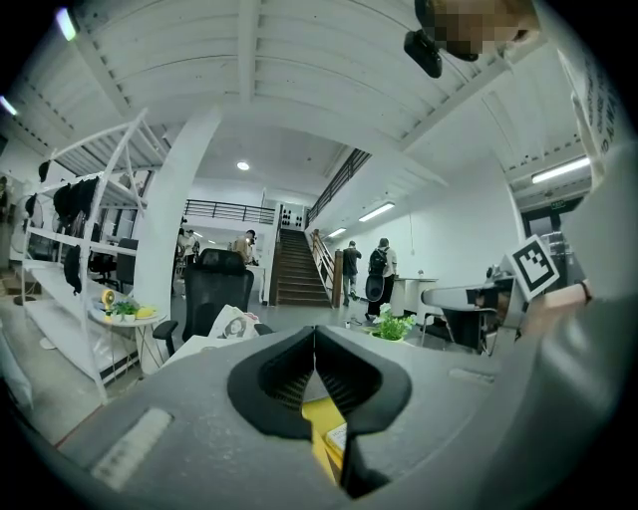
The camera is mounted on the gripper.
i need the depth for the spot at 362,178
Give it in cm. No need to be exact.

271 cm.

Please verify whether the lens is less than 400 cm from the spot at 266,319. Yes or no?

Yes.

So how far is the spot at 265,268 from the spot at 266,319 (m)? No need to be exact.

1.15 m.

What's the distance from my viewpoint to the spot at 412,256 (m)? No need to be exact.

2.79 m.

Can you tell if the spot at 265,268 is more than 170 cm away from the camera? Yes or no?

Yes.

